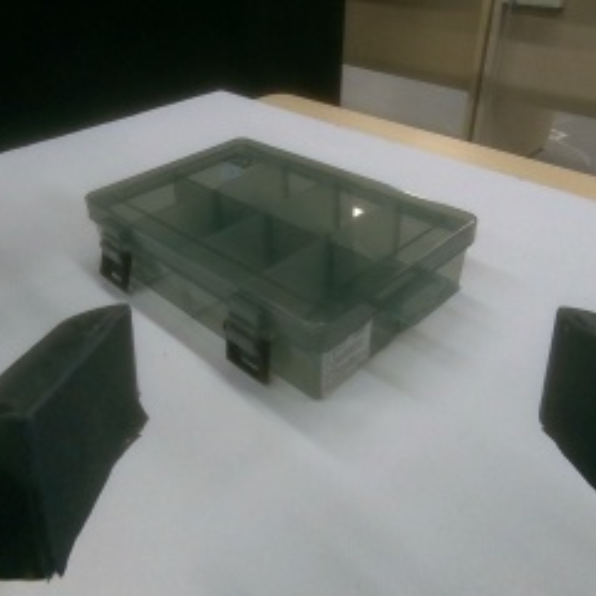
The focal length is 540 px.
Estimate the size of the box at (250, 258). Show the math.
Physical size: about 20.9 cm
Opposite edges: (88, 204), (422, 316)
Apparent size = sqrt((422 - 88)^2 + (316 - 204)^2) = 352 px
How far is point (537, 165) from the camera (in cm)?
51.8
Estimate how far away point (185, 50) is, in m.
1.07
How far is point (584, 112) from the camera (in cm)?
155.9
